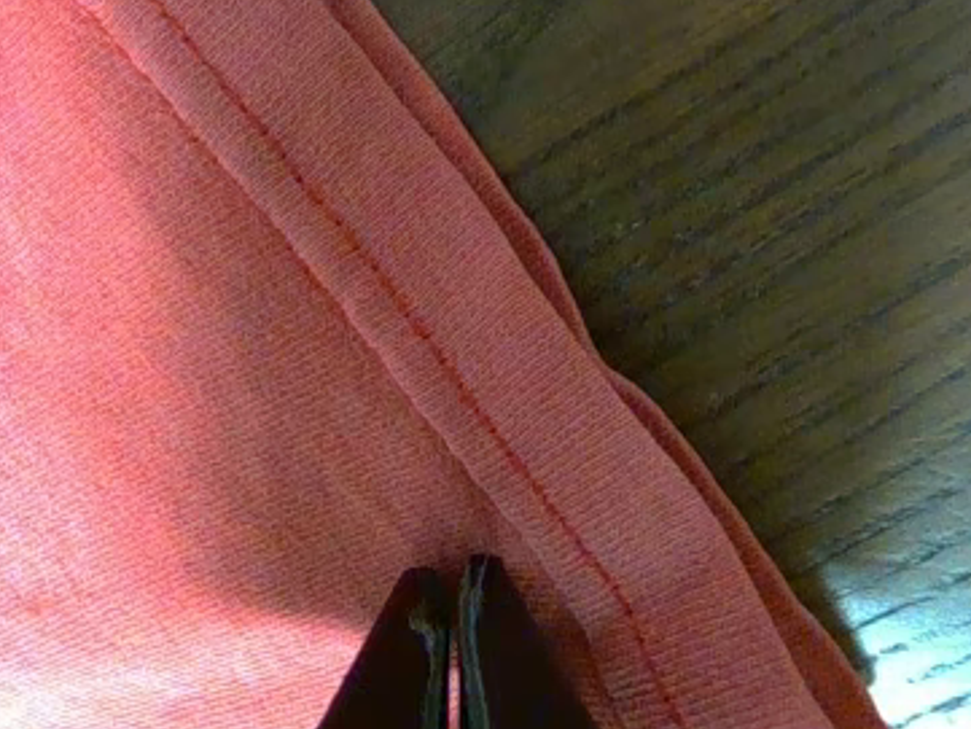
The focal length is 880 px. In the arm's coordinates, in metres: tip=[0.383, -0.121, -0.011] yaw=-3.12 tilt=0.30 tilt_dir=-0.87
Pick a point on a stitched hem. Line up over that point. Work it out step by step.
Stitched hem: pixel (485, 439)
Spot straight below the gripper: (447, 634)
Error right in the image ≈ 0.005 m
Error up in the image ≈ 0.024 m
Image right, in the arm's axes = (cos(yaw), sin(yaw)) = (cos(-3.12), sin(-3.12)) = (-1.000, -0.022)
Image up, in the arm's axes = (-sin(yaw), cos(yaw)) = (0.022, -1.000)
Move = error right · image right + error up · image up = 0.005 · (-1.000, -0.022) + 0.024 · (0.022, -1.000) = (-0.004, -0.024) m
New position = tip + move = (0.383, -0.121) + (-0.004, -0.024) = (0.379, -0.145) m
Distance to move = √((-0.004)² + (-0.024)²) = 0.024 m
Lined up before moving (within 0.02 m)? 0.024 ≥ 0.02, so no
